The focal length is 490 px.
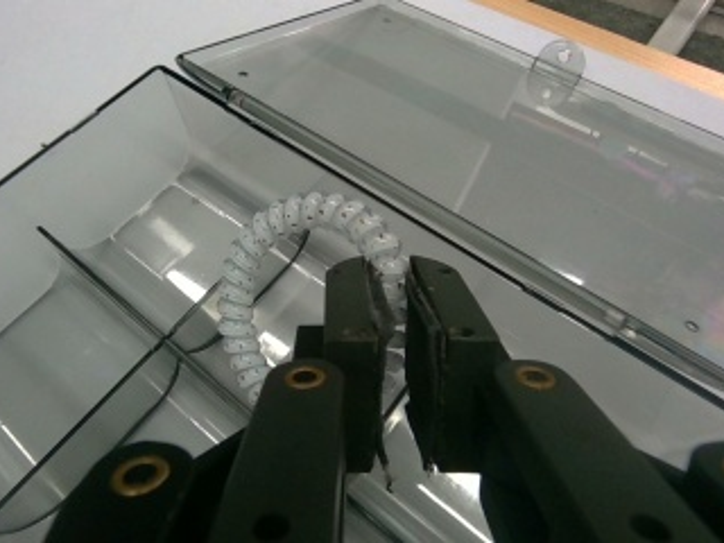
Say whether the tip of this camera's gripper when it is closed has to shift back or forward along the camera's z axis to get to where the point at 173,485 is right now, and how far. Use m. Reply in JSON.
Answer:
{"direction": "back", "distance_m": 0.060}

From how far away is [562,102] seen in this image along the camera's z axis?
0.203m

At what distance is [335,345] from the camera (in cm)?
7.6

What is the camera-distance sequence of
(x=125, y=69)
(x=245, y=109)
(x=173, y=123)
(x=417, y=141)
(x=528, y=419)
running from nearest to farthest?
1. (x=528, y=419)
2. (x=245, y=109)
3. (x=173, y=123)
4. (x=417, y=141)
5. (x=125, y=69)

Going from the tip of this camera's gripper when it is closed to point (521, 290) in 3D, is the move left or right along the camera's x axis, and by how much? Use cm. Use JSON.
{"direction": "right", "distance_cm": 3.2}

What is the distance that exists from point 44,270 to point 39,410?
0.149 ft

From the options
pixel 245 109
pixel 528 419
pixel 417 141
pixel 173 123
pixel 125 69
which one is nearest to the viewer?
pixel 528 419

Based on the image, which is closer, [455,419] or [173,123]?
[455,419]

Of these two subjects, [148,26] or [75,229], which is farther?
[148,26]

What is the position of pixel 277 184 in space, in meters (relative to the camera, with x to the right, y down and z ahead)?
(-0.030, -0.031, 0.174)

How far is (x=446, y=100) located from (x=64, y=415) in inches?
7.05

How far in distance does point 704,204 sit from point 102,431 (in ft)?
0.684

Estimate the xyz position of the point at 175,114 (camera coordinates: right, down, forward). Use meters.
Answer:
(-0.064, -0.054, 0.166)

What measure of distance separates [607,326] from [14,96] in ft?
0.814

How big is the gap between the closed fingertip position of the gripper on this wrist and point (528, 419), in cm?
5.5

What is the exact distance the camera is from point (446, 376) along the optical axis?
0.251 feet

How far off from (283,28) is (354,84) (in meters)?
0.049

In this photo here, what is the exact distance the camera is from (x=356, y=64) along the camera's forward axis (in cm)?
21.4

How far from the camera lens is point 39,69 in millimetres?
219

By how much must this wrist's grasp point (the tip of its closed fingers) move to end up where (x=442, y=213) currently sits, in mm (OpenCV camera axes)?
(14, -20, 3)

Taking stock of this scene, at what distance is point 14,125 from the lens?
203mm

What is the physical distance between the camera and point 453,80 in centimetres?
21.0

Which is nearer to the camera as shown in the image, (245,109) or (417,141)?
(245,109)

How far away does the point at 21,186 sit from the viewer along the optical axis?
13.6 cm

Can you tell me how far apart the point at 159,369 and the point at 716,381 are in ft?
0.442

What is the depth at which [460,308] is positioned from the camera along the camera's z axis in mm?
85

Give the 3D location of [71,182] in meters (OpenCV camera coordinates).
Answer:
(-0.090, -0.028, 0.148)
